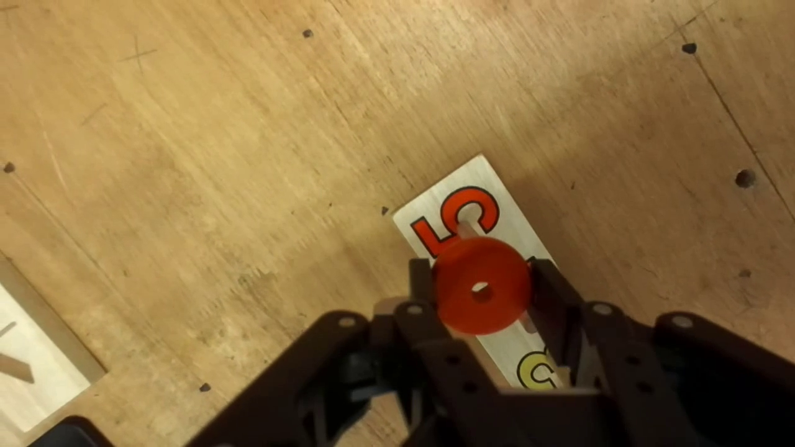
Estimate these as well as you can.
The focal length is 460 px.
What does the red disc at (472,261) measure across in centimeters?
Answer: 3.7
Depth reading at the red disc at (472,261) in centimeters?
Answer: 15.8
